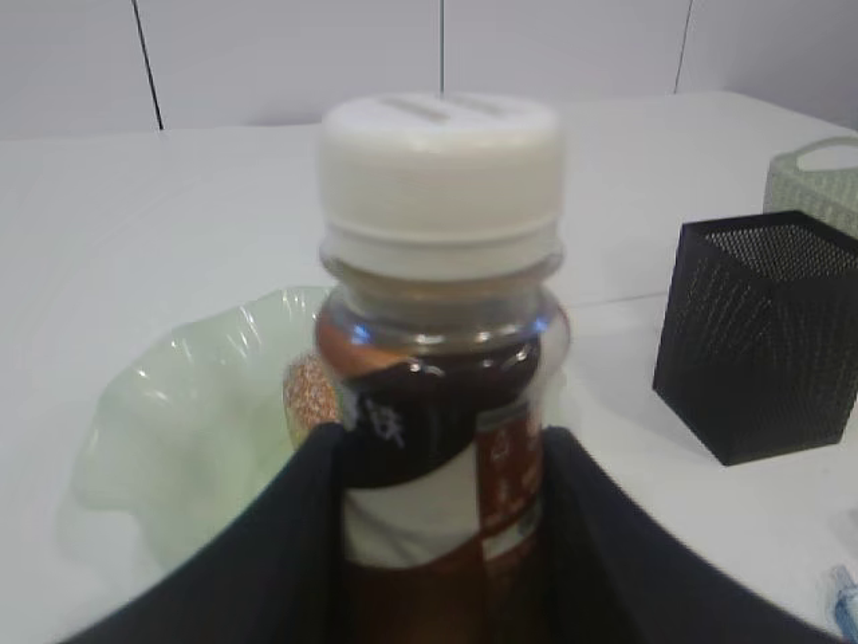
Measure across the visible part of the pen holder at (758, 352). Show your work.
Physical size ≈ 12.7 cm
Edge pixels: (755, 216), (755, 458)
Size in pixels = 458 - 216 = 242 px
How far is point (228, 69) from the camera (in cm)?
88.6
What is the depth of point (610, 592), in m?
0.07
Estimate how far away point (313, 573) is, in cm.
8.7
